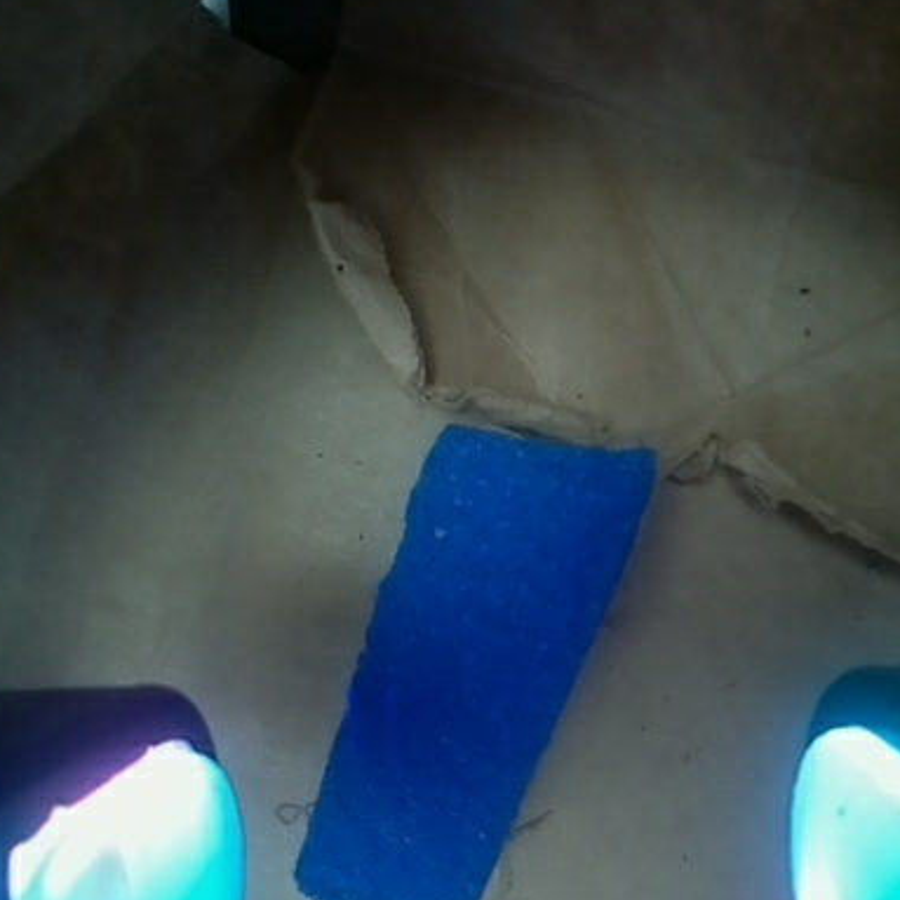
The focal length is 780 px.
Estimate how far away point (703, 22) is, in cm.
10.9
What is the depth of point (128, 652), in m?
0.123
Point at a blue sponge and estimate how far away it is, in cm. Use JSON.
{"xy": [494, 598], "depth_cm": 9.9}
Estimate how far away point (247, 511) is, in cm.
12.3
